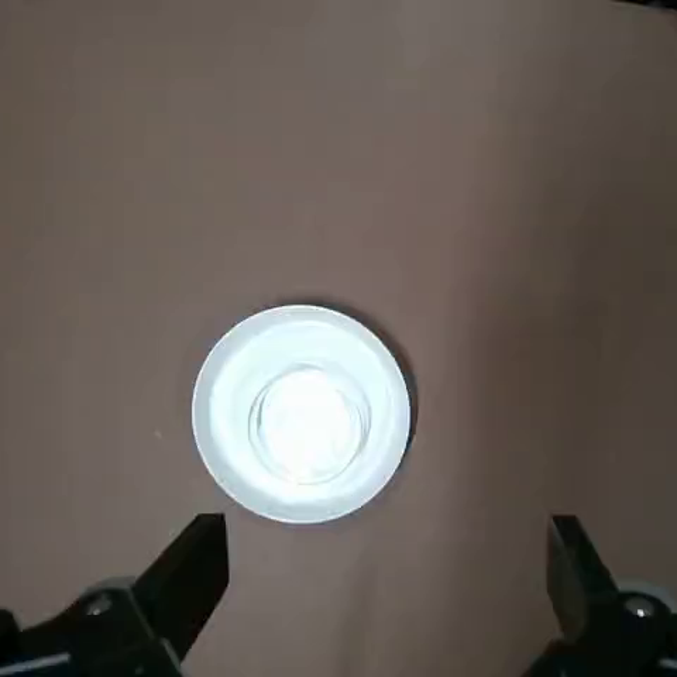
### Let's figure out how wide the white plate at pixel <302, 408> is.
18.5 cm

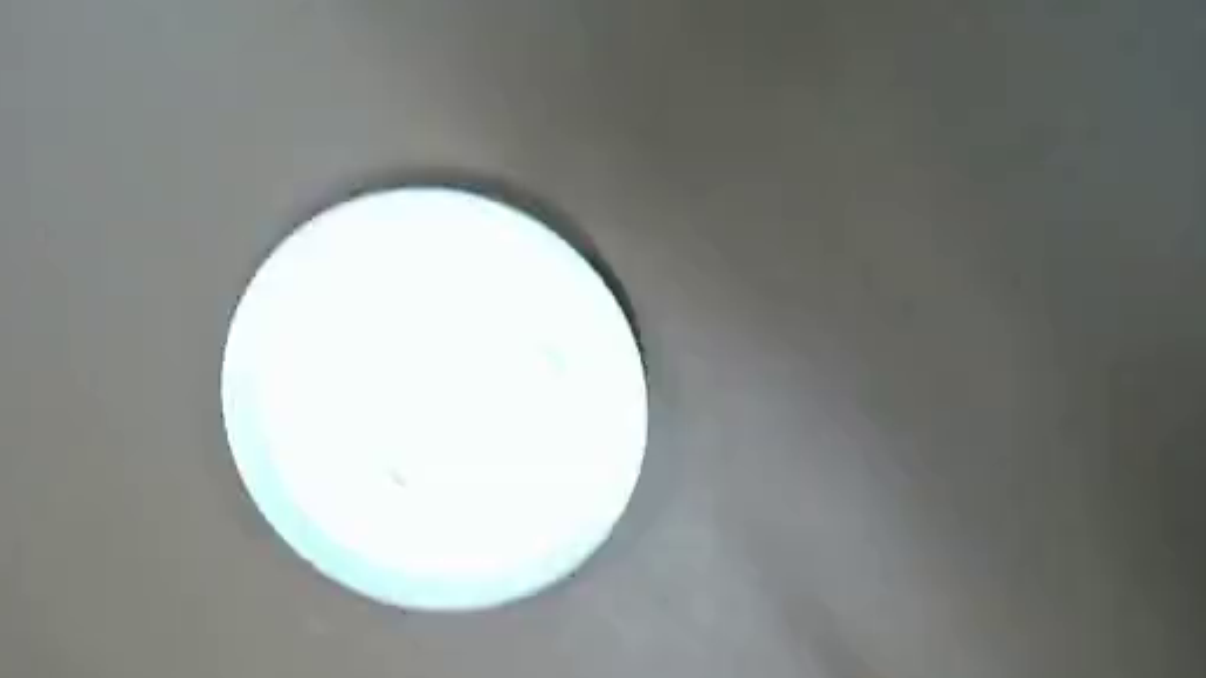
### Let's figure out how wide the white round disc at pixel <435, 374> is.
18.5 cm

